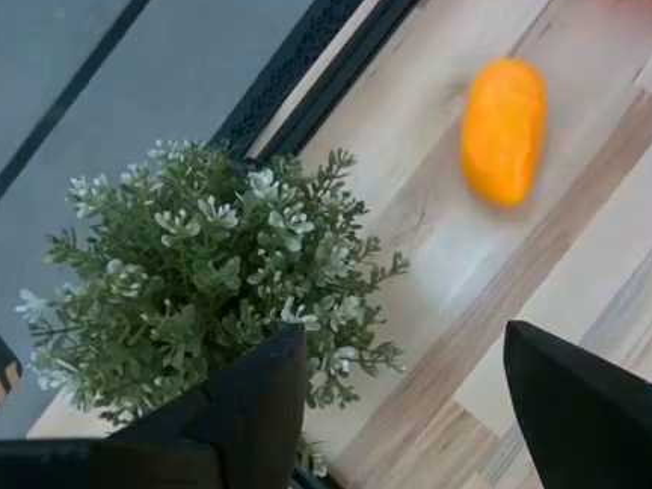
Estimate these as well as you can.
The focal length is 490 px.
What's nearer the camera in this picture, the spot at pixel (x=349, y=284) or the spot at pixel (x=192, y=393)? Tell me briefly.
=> Closer: the spot at pixel (x=192, y=393)
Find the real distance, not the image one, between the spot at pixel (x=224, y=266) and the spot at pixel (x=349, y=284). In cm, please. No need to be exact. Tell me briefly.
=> About 6 cm apart.
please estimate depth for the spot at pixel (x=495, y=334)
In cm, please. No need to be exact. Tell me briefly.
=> That's 35 cm.
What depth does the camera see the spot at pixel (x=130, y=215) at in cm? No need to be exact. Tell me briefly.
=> It's 22 cm away.
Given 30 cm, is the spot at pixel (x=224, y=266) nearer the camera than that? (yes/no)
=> yes
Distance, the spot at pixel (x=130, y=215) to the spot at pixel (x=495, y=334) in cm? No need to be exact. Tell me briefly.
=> Close to 26 cm.
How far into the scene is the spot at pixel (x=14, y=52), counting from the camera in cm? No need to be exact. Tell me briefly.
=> It's roughly 195 cm from the lens.
